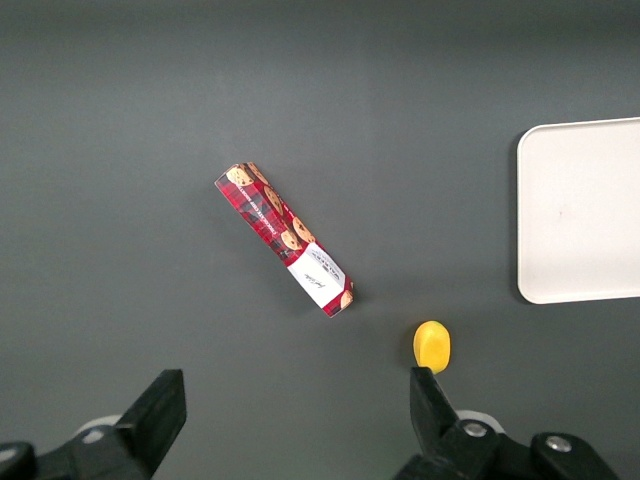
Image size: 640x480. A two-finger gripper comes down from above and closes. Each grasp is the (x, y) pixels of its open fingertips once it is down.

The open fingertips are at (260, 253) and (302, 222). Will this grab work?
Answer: Yes

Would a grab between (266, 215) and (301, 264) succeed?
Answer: No

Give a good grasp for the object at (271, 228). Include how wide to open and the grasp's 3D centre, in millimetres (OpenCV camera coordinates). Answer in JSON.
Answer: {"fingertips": [[263, 260], [305, 219]], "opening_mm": 81, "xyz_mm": [-52, -7, 528]}

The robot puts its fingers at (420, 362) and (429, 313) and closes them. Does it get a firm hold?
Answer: Yes

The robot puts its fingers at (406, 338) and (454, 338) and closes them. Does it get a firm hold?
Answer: Yes

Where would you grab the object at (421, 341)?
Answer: [[408, 340], [451, 343]]

